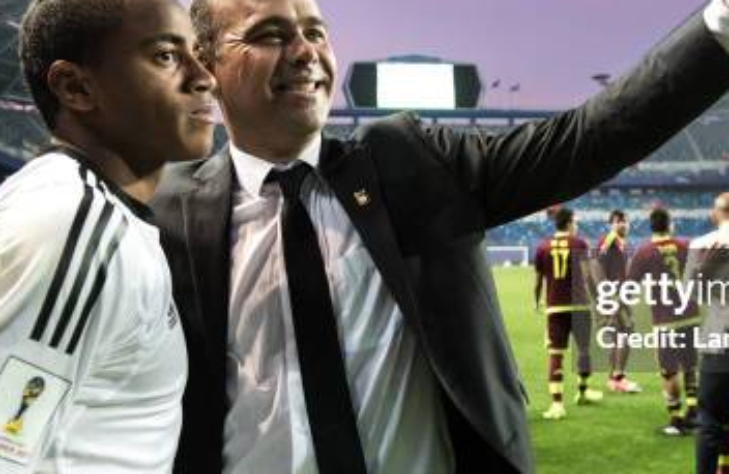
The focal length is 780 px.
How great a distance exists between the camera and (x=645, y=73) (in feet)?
5.31

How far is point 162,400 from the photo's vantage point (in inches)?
62.5

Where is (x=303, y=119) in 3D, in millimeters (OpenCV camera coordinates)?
(-152, -302, 1999)

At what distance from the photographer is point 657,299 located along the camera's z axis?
8.53 m

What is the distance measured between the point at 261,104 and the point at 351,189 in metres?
0.34

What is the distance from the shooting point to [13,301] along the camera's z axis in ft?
3.90

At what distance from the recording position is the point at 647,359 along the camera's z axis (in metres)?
12.6

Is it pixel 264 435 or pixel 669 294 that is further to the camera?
pixel 669 294

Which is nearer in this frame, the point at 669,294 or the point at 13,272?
the point at 13,272

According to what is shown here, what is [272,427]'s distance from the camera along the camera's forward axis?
183cm

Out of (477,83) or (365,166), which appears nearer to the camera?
(365,166)

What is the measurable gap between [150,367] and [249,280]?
0.47 m

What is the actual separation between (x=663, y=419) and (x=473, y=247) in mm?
7945

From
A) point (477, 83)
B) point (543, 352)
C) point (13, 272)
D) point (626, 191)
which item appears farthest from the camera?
point (626, 191)

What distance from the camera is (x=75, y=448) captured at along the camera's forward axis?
4.56 feet

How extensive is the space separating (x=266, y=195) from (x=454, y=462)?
82 centimetres

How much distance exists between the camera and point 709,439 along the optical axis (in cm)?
560

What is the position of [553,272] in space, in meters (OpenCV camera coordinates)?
(2.33, 0.43, 9.44)

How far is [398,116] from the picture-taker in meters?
2.06

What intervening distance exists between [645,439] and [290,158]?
6987 mm

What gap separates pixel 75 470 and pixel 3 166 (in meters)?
43.0

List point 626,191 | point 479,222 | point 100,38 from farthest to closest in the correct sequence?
point 626,191 > point 479,222 > point 100,38

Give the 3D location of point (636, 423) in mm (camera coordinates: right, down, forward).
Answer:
(3076, 2099, 8698)
